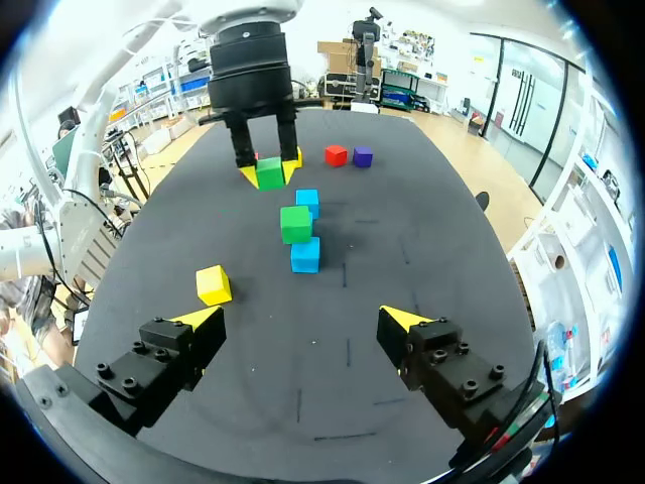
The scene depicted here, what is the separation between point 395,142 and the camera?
0.477 m

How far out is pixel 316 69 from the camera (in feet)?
10.483

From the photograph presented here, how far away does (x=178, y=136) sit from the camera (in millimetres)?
2616

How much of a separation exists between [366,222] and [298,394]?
236mm

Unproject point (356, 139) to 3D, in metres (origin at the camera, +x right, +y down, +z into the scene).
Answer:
(0.119, -0.231, 0.477)

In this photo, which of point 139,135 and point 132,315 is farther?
point 139,135

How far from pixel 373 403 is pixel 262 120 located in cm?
69.7

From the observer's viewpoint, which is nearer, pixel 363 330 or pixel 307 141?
pixel 363 330

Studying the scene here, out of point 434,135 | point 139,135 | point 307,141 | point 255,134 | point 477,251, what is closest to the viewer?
point 477,251

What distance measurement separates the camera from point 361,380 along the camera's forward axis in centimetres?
16.3

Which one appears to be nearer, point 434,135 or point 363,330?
point 363,330

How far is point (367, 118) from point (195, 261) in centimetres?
63.0

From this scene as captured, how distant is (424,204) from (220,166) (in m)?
0.401

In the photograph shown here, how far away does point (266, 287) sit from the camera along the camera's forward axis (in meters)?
0.232

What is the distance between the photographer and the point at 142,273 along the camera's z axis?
236mm

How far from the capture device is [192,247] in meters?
0.268

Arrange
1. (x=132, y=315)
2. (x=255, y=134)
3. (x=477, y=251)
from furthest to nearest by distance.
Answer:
(x=255, y=134)
(x=477, y=251)
(x=132, y=315)

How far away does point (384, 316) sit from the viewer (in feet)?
0.312

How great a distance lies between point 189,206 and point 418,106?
477.3 cm

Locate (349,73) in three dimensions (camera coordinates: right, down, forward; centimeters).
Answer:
(68.6, -267.2, 274.3)

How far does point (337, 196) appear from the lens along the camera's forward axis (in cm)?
33.3

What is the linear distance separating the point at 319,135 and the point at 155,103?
510.4 cm

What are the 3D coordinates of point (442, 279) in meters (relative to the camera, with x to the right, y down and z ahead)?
(0.174, 0.059, 0.231)
